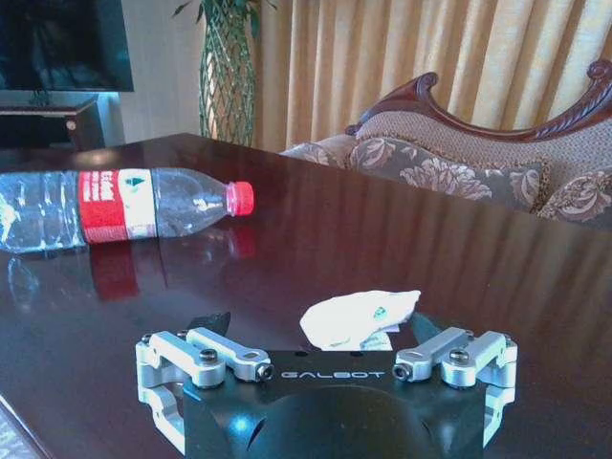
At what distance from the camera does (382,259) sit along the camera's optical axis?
324 millimetres

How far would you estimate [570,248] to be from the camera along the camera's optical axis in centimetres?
34.8

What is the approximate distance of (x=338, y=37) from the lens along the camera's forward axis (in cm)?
223.7

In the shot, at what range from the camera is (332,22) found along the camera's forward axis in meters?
2.228

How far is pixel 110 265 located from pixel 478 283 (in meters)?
0.296

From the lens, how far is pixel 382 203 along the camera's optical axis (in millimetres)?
437

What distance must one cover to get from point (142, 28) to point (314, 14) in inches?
41.45

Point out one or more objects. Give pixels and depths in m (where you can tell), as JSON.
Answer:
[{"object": "red label", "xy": [125, 205], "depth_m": 0.304}, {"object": "small crumpled white scrap", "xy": [359, 314]}]

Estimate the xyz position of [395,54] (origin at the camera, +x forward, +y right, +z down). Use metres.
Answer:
(2.089, 0.524, -0.991)

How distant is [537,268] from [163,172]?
1.100 ft

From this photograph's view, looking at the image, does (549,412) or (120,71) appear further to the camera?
(120,71)

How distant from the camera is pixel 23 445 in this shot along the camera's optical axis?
0.583 ft

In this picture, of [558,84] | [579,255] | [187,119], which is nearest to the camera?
[579,255]

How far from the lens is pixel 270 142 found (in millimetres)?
2799

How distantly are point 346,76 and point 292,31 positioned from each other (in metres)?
0.460

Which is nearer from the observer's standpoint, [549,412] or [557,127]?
[549,412]

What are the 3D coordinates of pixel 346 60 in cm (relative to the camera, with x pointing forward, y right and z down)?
(228.0, 27.3, -104.5)

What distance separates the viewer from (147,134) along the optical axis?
2524mm
